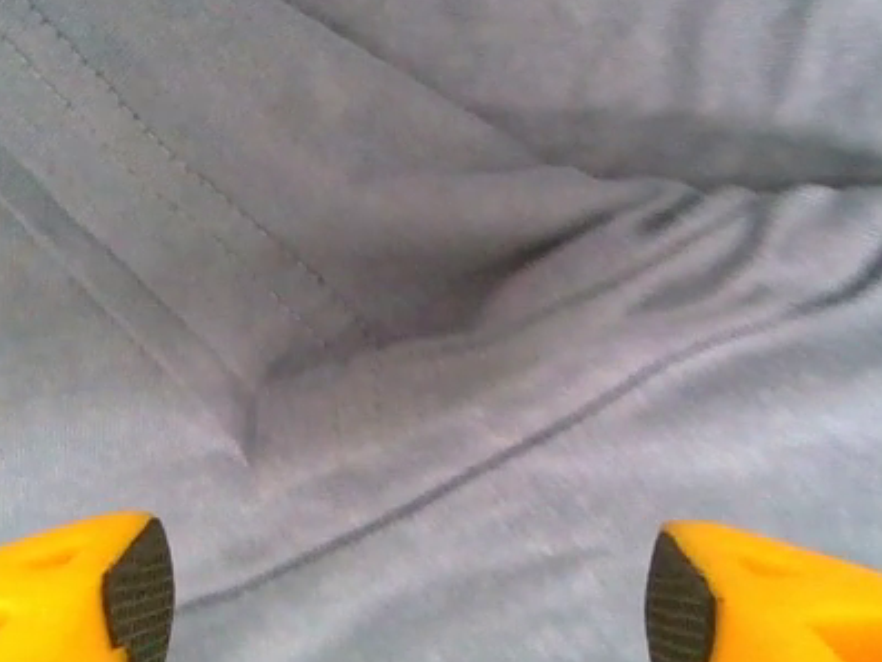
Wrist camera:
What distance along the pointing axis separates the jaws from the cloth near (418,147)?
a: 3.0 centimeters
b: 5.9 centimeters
b: 5.9 centimeters

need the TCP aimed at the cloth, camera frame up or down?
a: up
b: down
a: up

